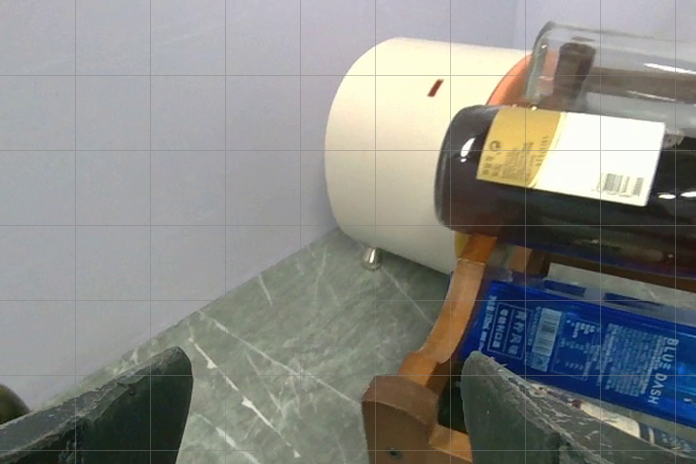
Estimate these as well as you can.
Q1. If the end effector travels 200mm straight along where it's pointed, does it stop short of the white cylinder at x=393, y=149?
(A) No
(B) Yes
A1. B

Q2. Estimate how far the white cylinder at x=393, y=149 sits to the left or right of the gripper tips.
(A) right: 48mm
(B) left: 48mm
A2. A

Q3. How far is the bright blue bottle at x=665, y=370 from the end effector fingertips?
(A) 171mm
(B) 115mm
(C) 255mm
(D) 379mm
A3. C

